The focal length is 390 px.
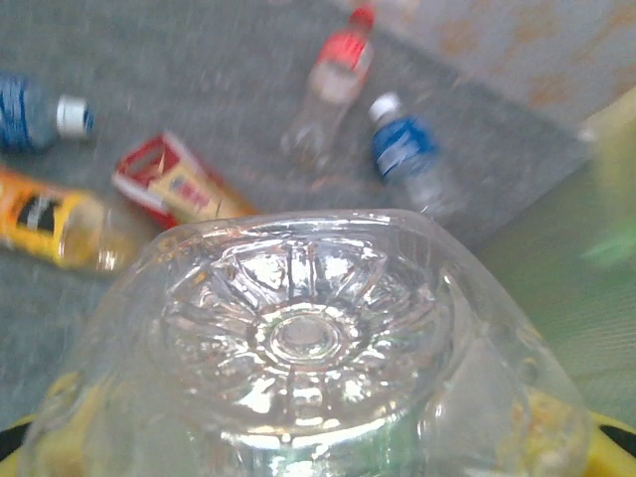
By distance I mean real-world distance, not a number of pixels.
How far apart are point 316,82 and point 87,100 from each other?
25.1cm

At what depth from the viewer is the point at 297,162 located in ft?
1.381

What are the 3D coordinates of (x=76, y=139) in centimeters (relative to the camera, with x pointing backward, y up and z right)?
(-39.4, 9.8, -25.2)

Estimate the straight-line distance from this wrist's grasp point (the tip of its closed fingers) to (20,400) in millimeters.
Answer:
333

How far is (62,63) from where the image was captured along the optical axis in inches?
16.63

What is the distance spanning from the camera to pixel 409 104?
50.3cm

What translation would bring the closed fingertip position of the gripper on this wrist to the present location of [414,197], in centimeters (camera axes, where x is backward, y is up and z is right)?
(-30.0, 7.4, 9.4)

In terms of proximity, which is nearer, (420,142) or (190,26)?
(420,142)

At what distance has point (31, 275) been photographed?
0.339 m

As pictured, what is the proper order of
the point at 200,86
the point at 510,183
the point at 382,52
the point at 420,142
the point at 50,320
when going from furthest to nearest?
the point at 382,52
the point at 510,183
the point at 200,86
the point at 420,142
the point at 50,320

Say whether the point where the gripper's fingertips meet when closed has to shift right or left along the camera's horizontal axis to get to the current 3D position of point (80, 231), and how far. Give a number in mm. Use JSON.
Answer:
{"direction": "left", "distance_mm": 192}

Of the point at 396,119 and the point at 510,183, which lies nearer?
the point at 396,119

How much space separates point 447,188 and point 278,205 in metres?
0.175

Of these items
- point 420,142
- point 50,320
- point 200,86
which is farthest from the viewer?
point 200,86

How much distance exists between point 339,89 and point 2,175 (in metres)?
0.330

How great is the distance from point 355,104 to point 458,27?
17.5 cm

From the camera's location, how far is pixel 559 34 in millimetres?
456

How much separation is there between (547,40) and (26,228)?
1.907 feet

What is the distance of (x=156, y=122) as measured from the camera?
1.376 feet

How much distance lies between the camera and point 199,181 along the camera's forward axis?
336 millimetres

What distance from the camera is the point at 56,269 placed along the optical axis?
1.131ft

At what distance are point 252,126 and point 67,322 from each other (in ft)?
0.878

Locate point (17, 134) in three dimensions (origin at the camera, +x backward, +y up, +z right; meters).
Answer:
(-0.344, 0.090, -0.273)

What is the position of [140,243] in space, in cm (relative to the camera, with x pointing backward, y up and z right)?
(-32.7, -0.7, -15.3)

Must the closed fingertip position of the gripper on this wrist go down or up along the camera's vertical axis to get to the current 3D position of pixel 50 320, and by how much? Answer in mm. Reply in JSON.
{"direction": "down", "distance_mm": 38}

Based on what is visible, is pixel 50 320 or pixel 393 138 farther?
pixel 393 138

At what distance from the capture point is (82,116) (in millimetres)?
358
